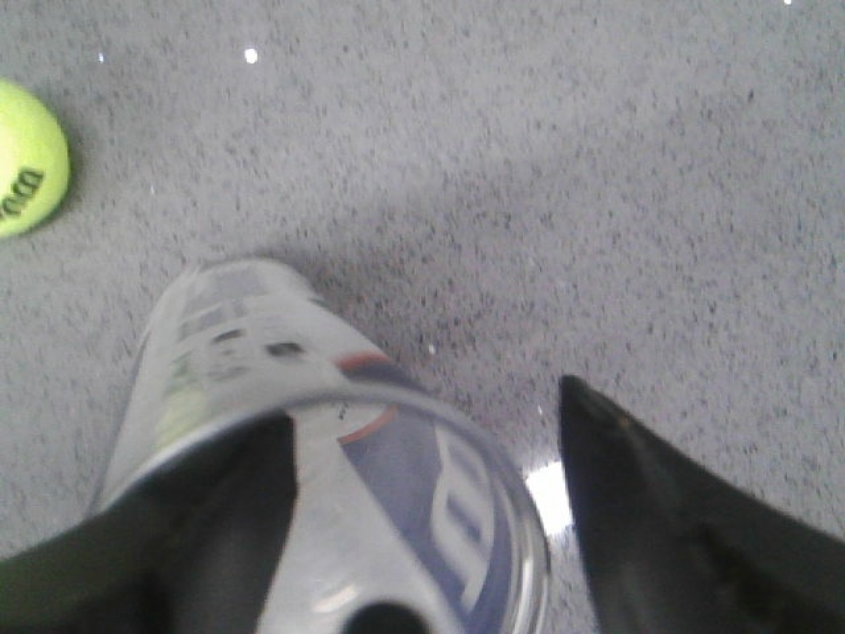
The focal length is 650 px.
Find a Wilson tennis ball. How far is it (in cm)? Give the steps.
Location: (33, 145)
Opposite edges: (34, 97), (34, 225)
Size in pixels = 225 − 97 = 128 px
Real size ≈ 5.4 cm
Distance from the camera = focal length × real size / size in pixels = 650 × 5.4 / 128 = 27.4 cm
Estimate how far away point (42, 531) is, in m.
0.28
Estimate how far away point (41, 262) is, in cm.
30.5
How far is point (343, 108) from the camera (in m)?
0.33
